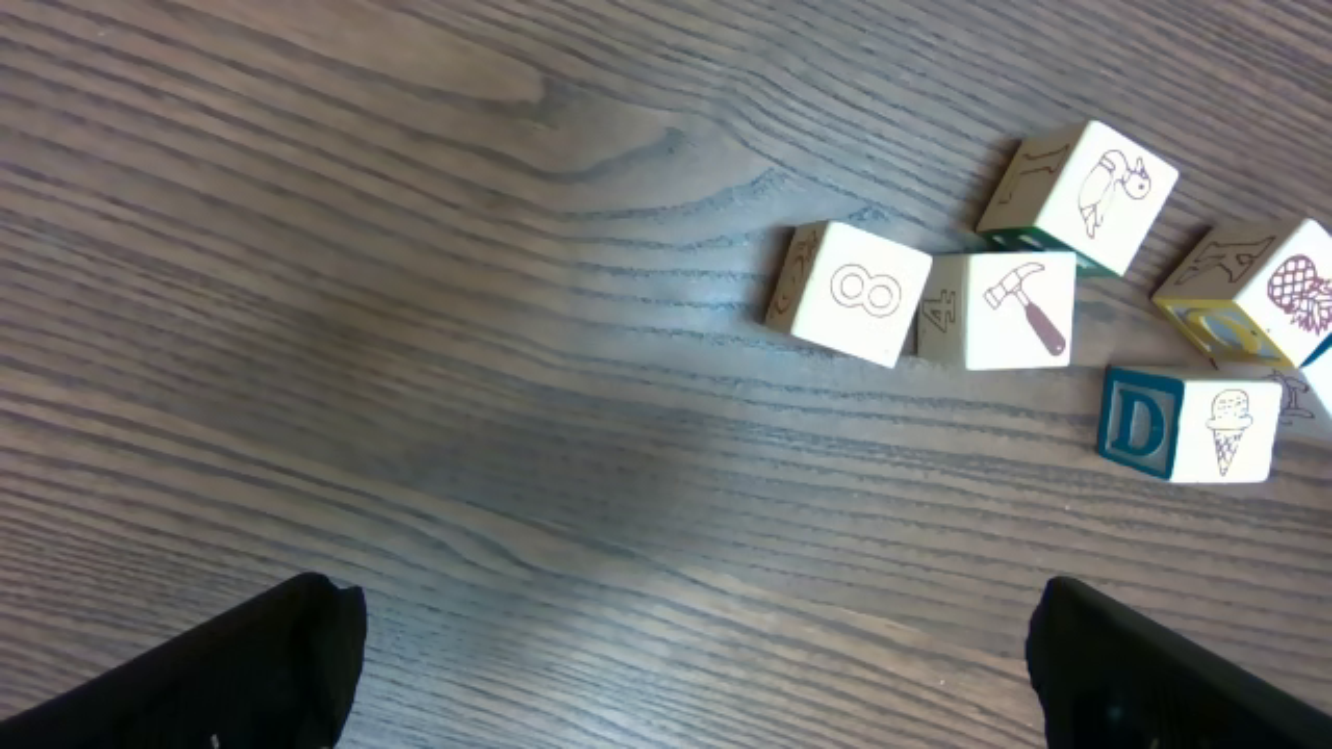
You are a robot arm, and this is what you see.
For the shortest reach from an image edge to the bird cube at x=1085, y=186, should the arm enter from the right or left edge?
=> Right.
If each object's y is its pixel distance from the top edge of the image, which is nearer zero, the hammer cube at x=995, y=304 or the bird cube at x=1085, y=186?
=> The bird cube.
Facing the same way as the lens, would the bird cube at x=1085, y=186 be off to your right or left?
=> Right.
